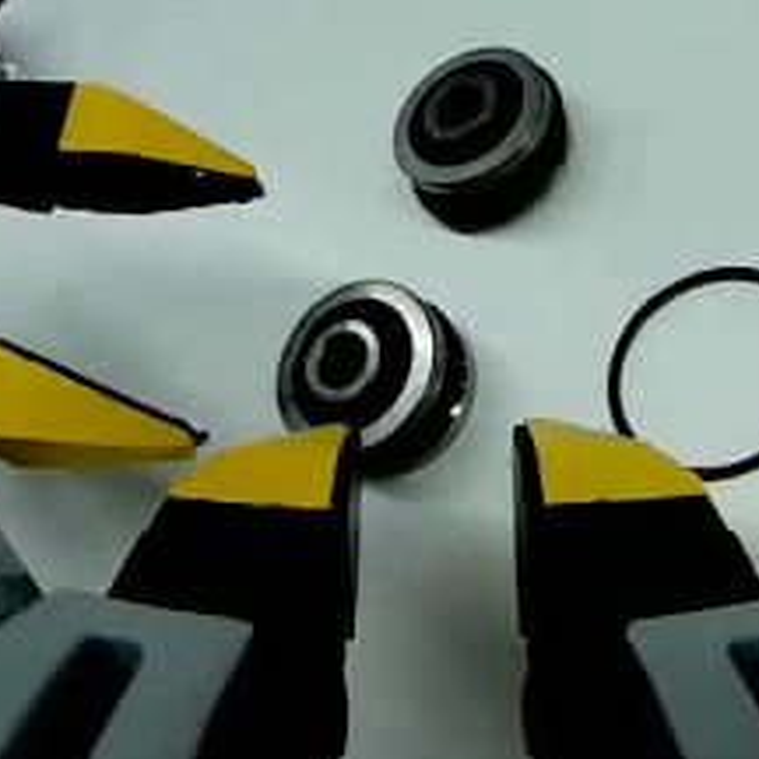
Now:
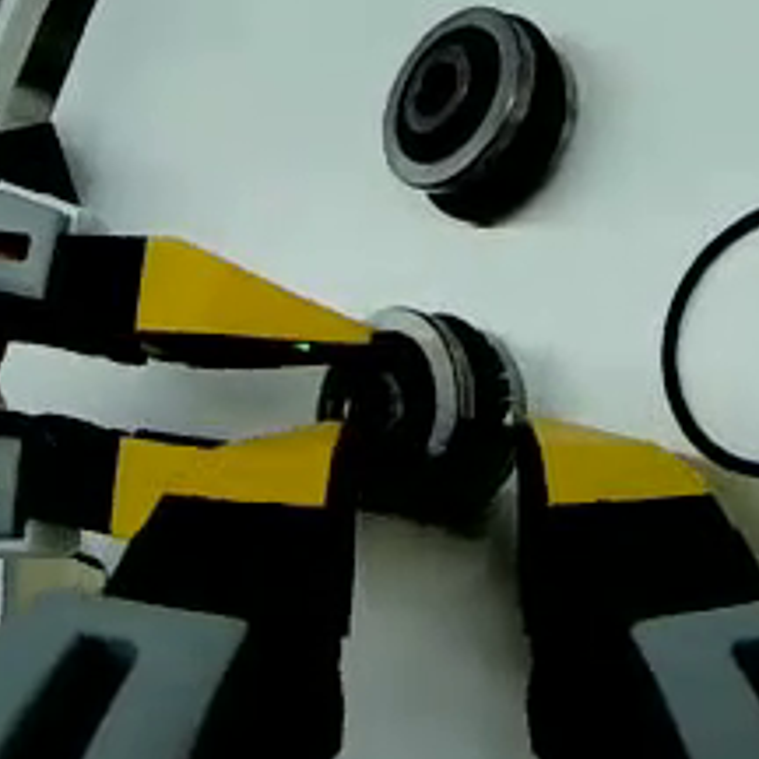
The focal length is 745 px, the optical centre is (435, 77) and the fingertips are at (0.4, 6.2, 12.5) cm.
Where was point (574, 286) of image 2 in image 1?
[535, 300]
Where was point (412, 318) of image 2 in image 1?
[401, 292]
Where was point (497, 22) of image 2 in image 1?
[524, 66]
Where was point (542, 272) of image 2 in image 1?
[509, 282]
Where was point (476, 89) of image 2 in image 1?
[496, 117]
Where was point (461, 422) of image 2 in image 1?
[422, 404]
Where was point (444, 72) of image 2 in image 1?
[470, 93]
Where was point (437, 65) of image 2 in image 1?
[464, 85]
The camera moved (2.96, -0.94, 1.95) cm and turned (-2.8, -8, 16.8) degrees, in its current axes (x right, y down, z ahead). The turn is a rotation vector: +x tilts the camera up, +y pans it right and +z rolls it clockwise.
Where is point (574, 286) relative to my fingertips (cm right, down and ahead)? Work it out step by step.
Match in image 1: (535, 300)
Lens distortion: small
With the camera's turn undone = (535, 300) rotated by (2.8, 8, -16.8) degrees = (697, 214)
Disparity in x = 697 - 574 = 123 px
Pixels from centre = 697 - 435 = 262 px
Depth = (focal length * move right - pixels from centre * move ahead) / disparity = (745 * 2.96 - 262 * 1.95) / 123 = (2205.2 - 510.9) / 123 = 1694.3 / 123 = 13.8 cm
Right of the camera ≈ 2.7 cm
Down from the camera ≈ 4.0 cm
From the fingertips = (right, down, depth) - fingertips = (2.7, 4.0, 13.8) - (0.4, 6.2, 12.5) = (2.3, -2.2, 1.3) cm
Would closing now pinch that exact spot? no
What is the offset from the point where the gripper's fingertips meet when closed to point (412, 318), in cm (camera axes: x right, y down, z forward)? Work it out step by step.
Match in image 1: (401, 292)
Lens distortion: small
With the camera's turn undone = (401, 292) rotated by (2.8, 8, -16.8) degrees = (562, 241)
Disparity in x = 562 - 412 = 150 px
Pixels from centre = 562 - 435 = 127 px
Depth = (focal length * move right - pixels from centre * move ahead) / disparity = (745 * 2.96 - 127 * 1.95) / 150 = (2205.2 - 247.65) / 150 = 1957.55 / 150 = 13.1 cm
Right of the camera ≈ -0.4 cm
Down from the camera ≈ 4.4 cm
From the fingertips = (right, down, depth) - fingertips = (-0.4, 4.4, 13.1) - (0.4, 6.2, 12.5) = (-0.8, -1.8, 0.6) cm
Would closing now pinch that exact spot? maybe
